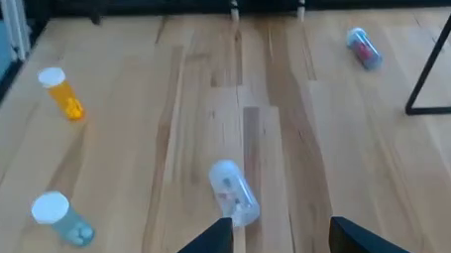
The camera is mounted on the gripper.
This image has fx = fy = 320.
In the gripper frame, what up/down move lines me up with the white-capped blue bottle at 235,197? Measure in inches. The gripper should go 3.0 inches down.
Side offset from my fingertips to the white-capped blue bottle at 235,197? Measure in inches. About 1.2 inches left, I think.
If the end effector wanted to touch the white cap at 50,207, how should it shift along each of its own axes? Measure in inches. Move the gripper 7.0 inches left, 2.4 inches down and 5.4 inches forward.
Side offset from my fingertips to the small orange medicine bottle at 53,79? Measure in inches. About 9.3 inches left, I think.
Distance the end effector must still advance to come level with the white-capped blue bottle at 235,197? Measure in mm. Estimated 190 millimeters.
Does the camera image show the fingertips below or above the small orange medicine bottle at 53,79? In the camera image, the fingertips are below the small orange medicine bottle at 53,79.
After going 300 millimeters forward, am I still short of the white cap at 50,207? No
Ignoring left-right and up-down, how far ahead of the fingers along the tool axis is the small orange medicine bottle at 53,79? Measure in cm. It's 26.9 centimeters.
